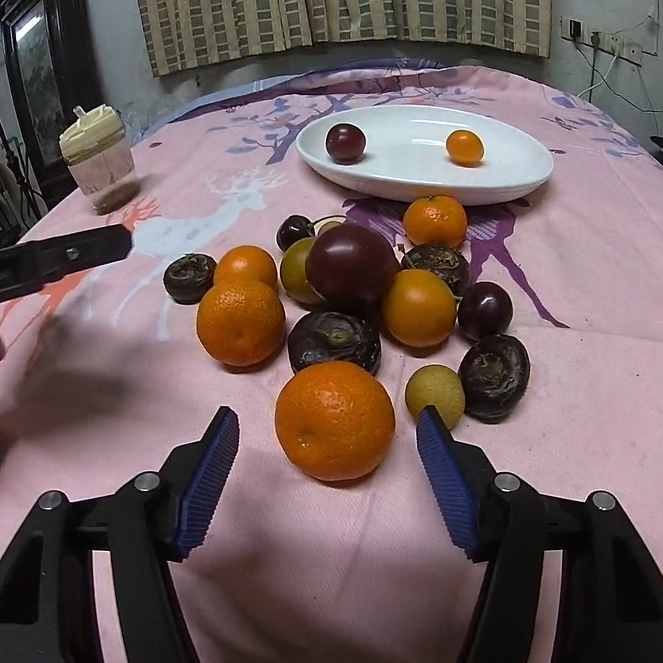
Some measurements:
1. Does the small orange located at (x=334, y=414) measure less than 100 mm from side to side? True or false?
true
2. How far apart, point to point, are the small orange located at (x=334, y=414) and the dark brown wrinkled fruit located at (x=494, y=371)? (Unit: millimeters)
about 73 mm
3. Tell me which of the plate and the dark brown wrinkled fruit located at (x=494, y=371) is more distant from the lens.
the plate
